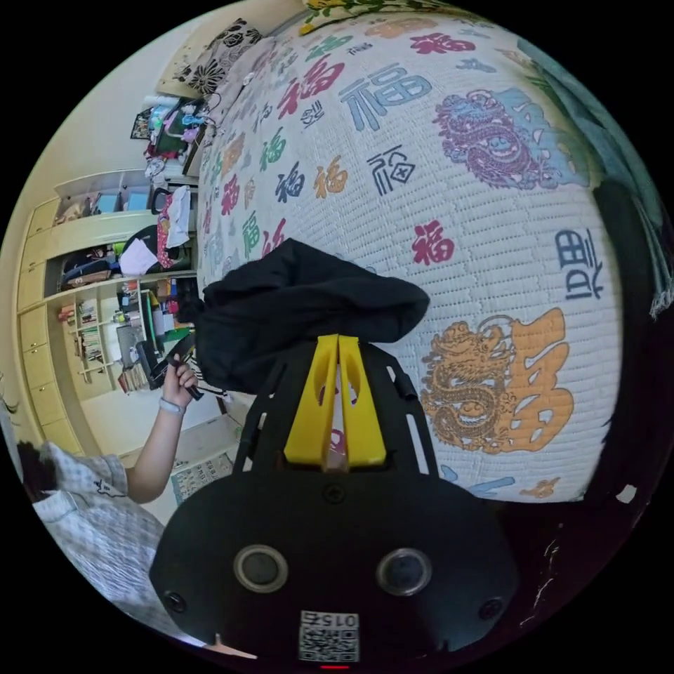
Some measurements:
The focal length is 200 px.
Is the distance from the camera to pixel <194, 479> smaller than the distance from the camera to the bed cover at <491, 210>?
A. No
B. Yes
A. No
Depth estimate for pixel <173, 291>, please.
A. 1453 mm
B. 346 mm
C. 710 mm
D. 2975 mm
A. 1453 mm
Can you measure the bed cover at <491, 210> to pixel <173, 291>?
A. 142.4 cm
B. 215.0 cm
B. 215.0 cm
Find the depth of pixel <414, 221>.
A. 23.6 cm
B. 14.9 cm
B. 14.9 cm
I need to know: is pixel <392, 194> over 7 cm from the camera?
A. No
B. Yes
B. Yes
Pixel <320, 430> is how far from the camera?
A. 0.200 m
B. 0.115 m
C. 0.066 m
C. 0.066 m
